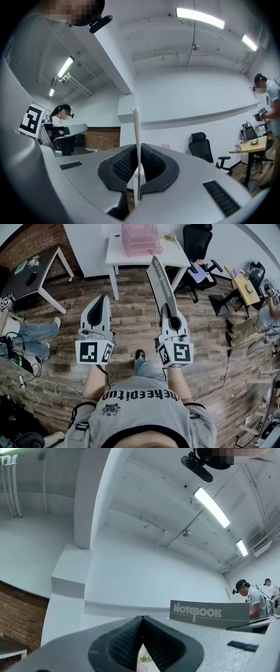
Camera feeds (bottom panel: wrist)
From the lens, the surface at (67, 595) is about 3.1 ft away.
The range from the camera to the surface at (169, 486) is 5.6 ft.
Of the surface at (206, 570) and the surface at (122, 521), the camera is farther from the surface at (206, 570).
